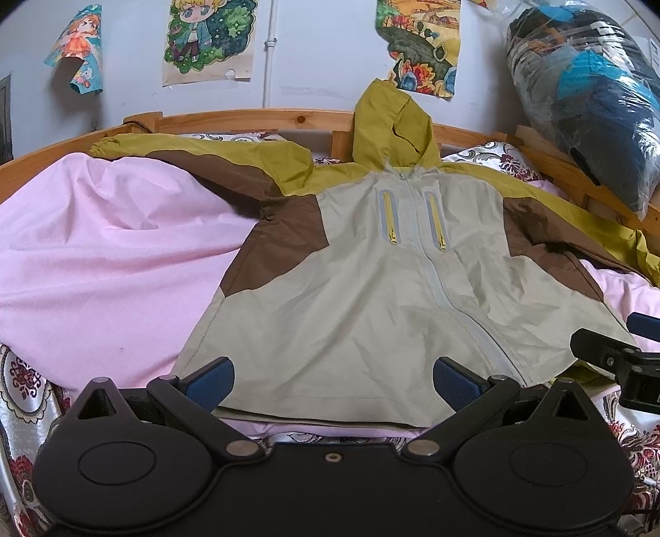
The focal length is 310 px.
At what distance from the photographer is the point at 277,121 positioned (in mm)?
674

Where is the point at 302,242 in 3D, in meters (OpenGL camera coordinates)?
(-0.045, 0.062, -0.443)

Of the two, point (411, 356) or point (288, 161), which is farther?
point (288, 161)

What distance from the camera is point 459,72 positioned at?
683 mm

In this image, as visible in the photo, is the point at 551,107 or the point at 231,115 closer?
the point at 551,107

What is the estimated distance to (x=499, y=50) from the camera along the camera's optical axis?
0.632 meters

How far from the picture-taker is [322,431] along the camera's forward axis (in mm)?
188

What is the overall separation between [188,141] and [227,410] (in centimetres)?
49.4

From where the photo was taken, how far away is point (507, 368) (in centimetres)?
21.7

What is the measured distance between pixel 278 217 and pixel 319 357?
29.4cm

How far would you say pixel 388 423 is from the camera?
19.8cm

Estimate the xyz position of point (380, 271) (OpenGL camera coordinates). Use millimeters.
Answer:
(60, 18, -395)

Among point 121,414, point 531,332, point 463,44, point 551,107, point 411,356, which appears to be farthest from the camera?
point 463,44

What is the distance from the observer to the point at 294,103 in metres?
0.712

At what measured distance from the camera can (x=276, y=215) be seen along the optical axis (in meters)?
0.481

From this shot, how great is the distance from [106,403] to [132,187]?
0.342 m

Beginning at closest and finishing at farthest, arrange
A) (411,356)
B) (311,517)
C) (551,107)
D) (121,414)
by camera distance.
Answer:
(311,517)
(121,414)
(411,356)
(551,107)

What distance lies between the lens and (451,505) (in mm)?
41

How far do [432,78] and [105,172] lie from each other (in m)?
0.827

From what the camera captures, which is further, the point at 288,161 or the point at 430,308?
the point at 288,161

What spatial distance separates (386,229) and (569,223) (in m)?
0.379

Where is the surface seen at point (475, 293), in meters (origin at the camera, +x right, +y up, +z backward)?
(0.193, -0.012, -0.388)

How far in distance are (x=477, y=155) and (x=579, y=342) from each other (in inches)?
26.24
